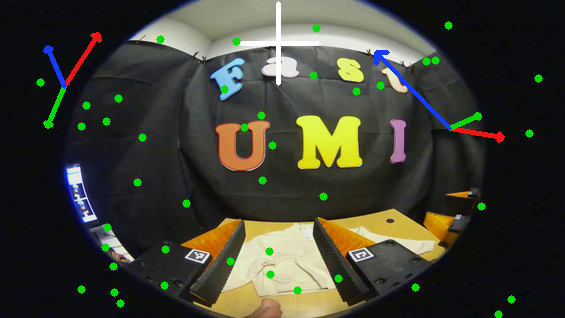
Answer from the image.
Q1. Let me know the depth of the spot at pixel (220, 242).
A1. 88mm

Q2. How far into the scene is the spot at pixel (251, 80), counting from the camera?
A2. 683mm

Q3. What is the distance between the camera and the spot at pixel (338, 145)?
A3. 656mm

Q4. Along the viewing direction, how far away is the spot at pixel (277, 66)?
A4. 655mm

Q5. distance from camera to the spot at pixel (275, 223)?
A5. 706mm

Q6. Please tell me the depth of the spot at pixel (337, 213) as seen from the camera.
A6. 696mm

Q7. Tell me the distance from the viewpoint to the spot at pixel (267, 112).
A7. 696mm

